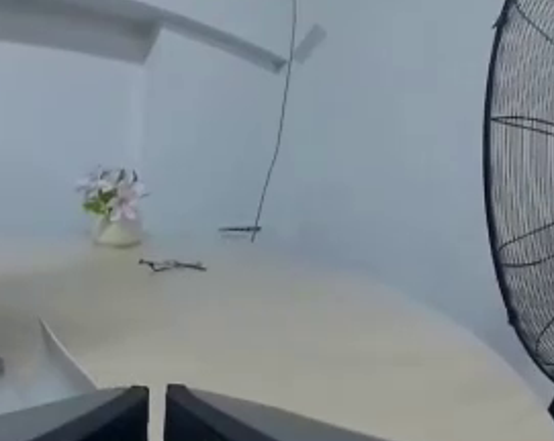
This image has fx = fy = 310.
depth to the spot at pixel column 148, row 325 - 32.8 centimetres.
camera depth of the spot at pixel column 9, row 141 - 72.1 centimetres.
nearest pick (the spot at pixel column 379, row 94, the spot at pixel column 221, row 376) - The spot at pixel column 221, row 376.
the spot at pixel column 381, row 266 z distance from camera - 142.1 centimetres.
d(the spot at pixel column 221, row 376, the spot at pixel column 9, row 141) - 99.4 centimetres.
